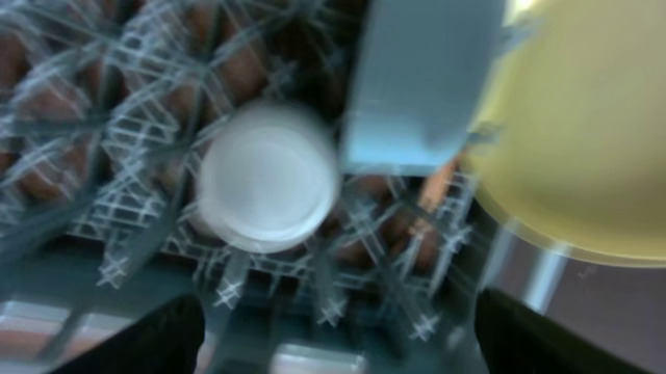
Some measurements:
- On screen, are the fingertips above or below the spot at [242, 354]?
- In the picture, the fingertips are above the spot at [242, 354].
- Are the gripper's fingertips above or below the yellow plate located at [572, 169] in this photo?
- In the photo, the gripper's fingertips are below the yellow plate located at [572, 169].
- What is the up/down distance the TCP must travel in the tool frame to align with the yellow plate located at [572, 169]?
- Should be 0.5 cm up.
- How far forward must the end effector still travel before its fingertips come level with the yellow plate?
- Around 8.8 cm to go.
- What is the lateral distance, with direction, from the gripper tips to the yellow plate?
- Estimate: 12.3 cm right.
